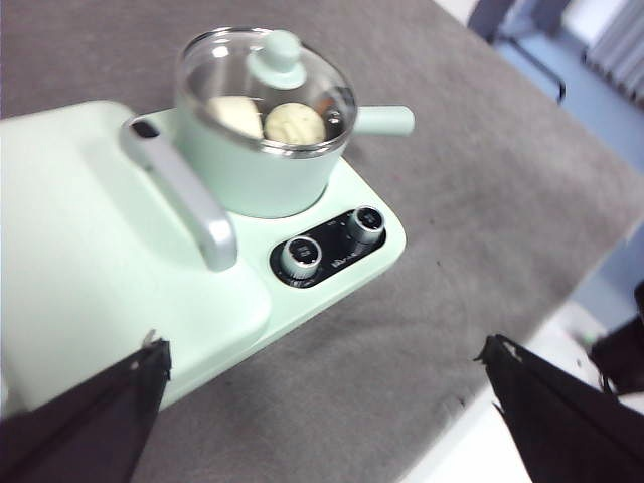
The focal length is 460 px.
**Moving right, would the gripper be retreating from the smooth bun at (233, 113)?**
yes

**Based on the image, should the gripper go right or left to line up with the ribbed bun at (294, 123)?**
left

